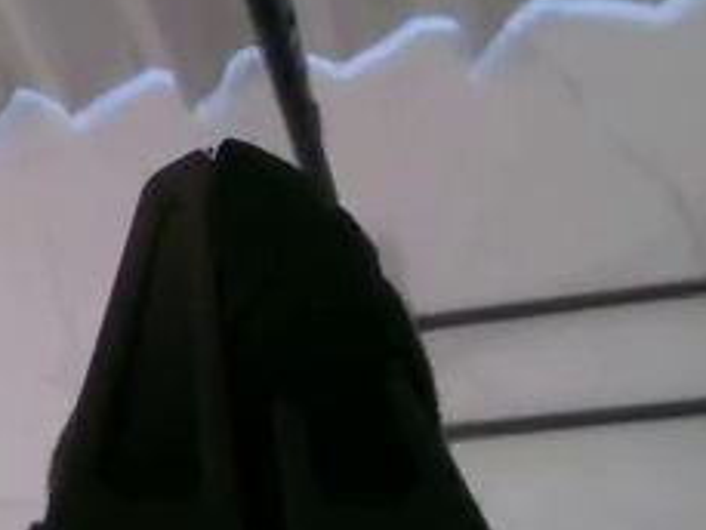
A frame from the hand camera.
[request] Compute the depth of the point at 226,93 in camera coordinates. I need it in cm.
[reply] 146.1 cm from the camera.
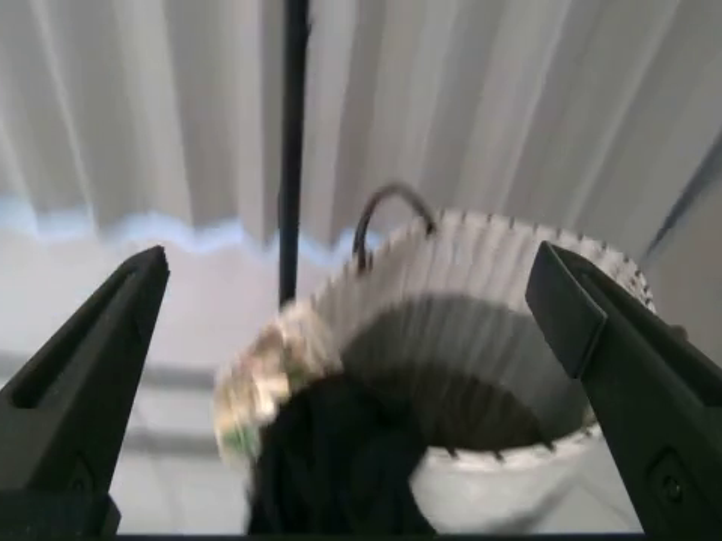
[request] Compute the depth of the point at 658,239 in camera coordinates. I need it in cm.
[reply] 130.9 cm from the camera.
